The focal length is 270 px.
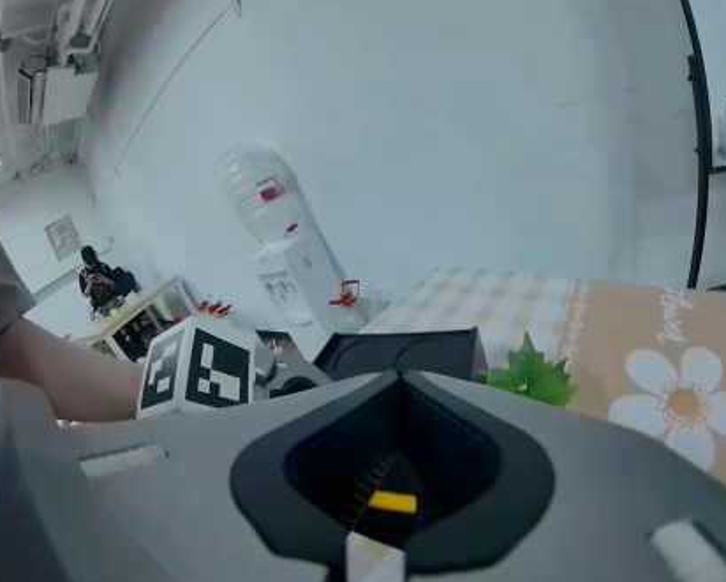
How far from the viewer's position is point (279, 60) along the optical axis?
0.94 metres

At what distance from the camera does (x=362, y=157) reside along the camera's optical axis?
3.460 feet

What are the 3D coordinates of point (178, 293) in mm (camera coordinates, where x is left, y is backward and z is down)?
(1988, -2695, 85)

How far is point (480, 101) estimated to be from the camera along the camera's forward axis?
2.358ft

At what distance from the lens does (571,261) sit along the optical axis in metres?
0.89

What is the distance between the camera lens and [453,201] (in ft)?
3.24

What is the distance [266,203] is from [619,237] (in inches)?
60.69

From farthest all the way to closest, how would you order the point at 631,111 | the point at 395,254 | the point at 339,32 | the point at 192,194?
the point at 192,194, the point at 395,254, the point at 339,32, the point at 631,111

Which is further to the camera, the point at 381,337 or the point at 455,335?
the point at 381,337

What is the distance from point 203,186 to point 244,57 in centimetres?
93.4

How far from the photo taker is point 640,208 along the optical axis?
2.074ft

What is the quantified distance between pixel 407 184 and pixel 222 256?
1.62m

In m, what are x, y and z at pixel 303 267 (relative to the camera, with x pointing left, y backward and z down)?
(0.294, -1.326, -0.114)

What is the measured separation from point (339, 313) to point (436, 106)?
103.7 centimetres

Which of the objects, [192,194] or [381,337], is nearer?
[381,337]

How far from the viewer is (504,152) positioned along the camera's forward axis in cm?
78.4

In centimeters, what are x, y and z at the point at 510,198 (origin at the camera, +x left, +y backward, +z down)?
(-55.7, -87.0, -34.4)

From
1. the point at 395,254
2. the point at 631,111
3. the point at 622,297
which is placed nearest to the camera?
the point at 622,297

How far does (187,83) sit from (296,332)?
168.6cm

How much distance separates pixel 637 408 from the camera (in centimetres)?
19.8

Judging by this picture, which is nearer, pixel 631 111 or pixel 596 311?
pixel 596 311

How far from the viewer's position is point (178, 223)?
210.0 centimetres

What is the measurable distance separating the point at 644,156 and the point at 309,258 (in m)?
1.51
